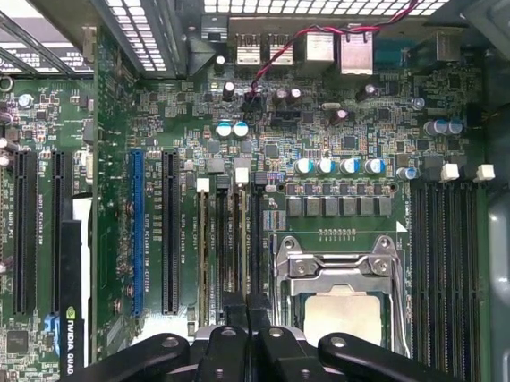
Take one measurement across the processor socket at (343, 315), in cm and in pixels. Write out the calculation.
Actual size ≈ 4.3 cm
Endpoints: (304, 315), (380, 315)
Size in the image = 380 - 304 = 76 px
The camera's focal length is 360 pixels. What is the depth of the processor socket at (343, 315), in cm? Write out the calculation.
Distance from the camera = focal length * actual size / size in the image = 360 * 4.3 / 76 = 20.4 cm
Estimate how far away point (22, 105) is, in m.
0.202
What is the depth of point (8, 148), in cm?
19.6
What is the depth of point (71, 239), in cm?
13.3
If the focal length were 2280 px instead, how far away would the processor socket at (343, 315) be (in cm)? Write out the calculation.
Distance from the camera = focal length * actual size / size in the image = 2280 * 4.3 / 76 = 129.0 cm
